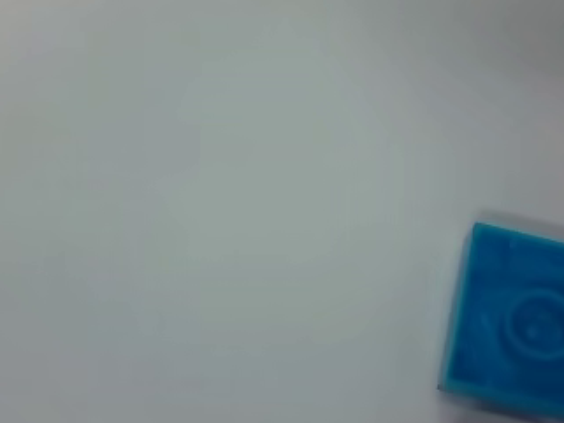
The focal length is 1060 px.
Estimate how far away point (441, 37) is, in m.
0.230
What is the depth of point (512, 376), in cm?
19.5
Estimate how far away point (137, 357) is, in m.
0.208
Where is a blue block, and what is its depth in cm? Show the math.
Position in the image: (545, 315)
Edges: (529, 411), (562, 243)
Size in pixels = sqrt((562 - 529)**2 + (411 - 243)**2) = 171 px
Actual size ~ 3.3 cm
Depth = focal length * actual size / size in pixels = 1060 * 3.3 / 171 = 20.5 cm
